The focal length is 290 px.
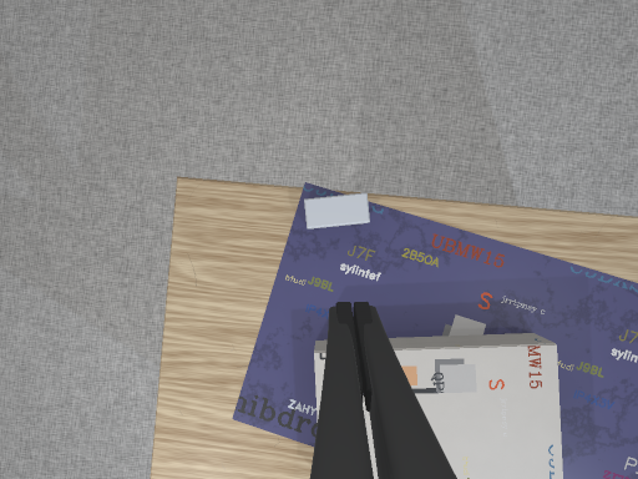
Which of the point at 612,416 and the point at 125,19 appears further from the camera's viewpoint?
the point at 125,19

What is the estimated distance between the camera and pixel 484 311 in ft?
0.827

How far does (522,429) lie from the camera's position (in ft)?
0.742

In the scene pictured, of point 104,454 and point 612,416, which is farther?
point 104,454

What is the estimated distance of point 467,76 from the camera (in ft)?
3.093

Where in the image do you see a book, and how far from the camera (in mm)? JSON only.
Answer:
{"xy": [482, 402], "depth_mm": 227}

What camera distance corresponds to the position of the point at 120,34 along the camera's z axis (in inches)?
39.01

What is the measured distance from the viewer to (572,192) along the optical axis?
36.64 inches

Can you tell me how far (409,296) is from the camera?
0.836ft

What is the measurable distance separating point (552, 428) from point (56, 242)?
1.338 metres

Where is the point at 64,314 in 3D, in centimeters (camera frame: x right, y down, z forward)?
(-87.5, 25.9, 100.4)

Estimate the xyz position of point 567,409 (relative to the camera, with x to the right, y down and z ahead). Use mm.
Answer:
(212, 145, 250)

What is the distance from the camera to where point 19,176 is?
100.8 centimetres

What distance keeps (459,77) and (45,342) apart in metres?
1.647

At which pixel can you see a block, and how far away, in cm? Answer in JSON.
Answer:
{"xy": [337, 211], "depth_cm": 23.6}

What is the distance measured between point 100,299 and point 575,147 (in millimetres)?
1639

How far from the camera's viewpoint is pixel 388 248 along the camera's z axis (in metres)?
0.255

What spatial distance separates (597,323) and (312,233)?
0.835 feet
